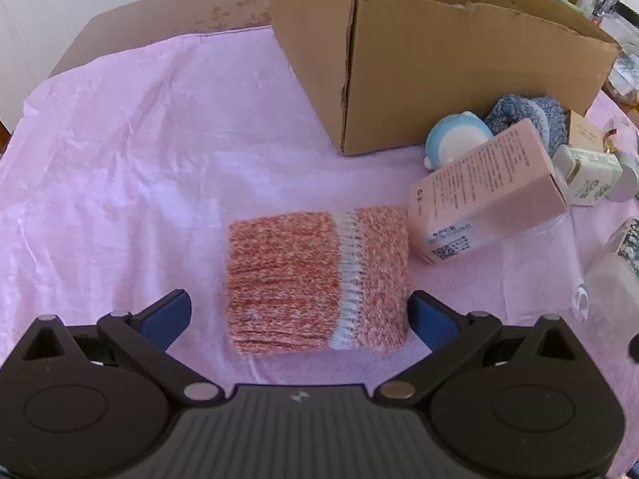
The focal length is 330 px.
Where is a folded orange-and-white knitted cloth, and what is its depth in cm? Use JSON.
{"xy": [319, 283], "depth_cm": 13.1}
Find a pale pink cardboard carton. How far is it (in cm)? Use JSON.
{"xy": [489, 191], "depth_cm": 12.5}
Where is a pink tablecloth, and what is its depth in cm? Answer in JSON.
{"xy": [124, 164], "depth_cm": 21.0}
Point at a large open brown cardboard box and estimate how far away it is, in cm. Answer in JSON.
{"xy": [433, 61], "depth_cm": 16.2}
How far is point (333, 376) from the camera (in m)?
0.138
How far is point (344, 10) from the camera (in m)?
0.142
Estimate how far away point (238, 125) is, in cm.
23.7
